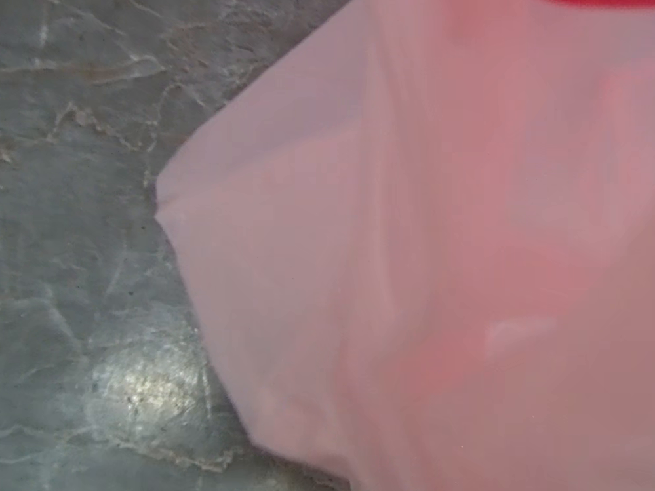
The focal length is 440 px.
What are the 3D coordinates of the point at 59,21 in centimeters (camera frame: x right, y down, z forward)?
(-5.4, -4.4, 10.2)

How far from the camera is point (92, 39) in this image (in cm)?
10.3

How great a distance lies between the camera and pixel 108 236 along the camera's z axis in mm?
109

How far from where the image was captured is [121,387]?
11.4 centimetres

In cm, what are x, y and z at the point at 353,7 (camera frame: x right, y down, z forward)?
(0.7, -5.3, 10.2)

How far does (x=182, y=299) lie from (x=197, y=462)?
37mm

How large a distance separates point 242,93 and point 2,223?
55mm

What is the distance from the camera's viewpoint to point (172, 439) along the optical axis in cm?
11.6

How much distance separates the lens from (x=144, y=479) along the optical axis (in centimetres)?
11.7

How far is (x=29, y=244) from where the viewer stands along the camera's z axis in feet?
0.356

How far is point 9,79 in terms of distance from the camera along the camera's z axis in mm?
103

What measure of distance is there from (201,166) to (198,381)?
0.047 meters

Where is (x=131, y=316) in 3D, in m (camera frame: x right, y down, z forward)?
(-0.042, 0.014, 0.112)

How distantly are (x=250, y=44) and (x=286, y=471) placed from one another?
0.318ft

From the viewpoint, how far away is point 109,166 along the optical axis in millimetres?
107

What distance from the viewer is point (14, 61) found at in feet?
0.337

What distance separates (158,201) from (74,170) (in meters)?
0.017

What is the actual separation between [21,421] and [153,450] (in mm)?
27
